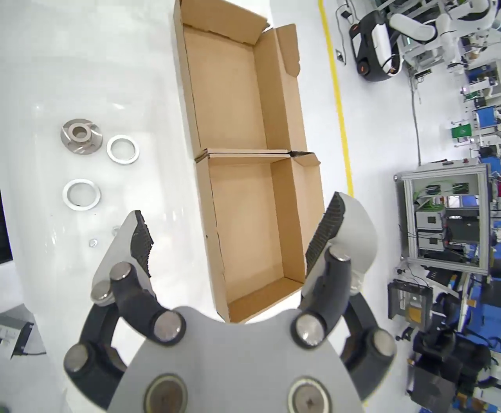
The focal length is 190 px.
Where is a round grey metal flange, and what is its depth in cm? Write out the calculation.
Pixel: (82, 138)
Edges: (81, 119), (81, 154)
Span in the image = 154 − 119 = 35 px
Real span ≈ 5.5 cm
Distance = focal length × real span / span in the image = 190 × 5.5 / 35 = 29.9 cm
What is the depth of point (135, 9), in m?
0.338
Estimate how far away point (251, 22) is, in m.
0.414
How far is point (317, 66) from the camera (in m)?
1.682
